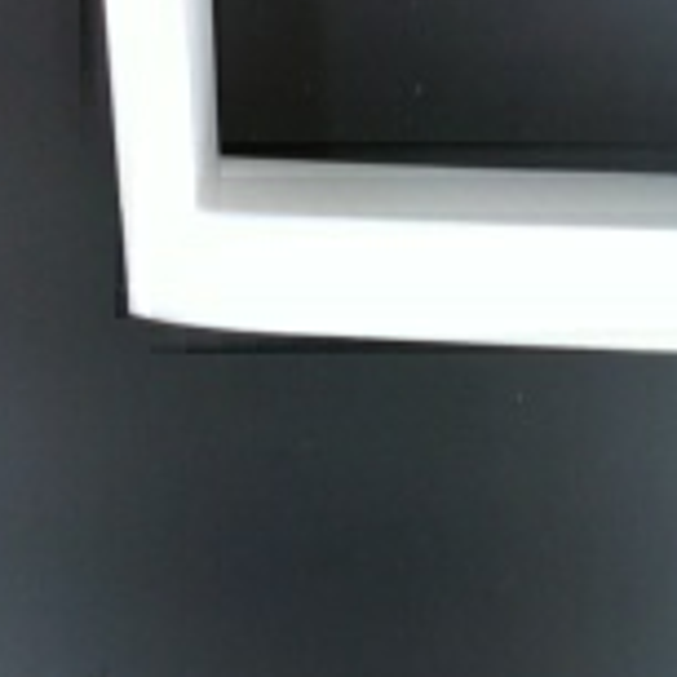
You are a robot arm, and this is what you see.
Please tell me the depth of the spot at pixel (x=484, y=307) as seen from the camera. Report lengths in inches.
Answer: I'd say 7.7 inches.
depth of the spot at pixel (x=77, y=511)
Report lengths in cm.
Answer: About 25.4 centimeters.
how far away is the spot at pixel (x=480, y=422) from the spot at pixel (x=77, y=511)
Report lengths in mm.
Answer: Straight line: 144 millimeters.
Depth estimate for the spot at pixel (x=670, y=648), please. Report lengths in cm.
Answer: 25.2 centimeters.
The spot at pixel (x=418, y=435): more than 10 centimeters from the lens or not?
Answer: yes
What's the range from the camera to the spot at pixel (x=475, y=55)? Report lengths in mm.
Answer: Roughly 209 millimeters from the viewpoint.
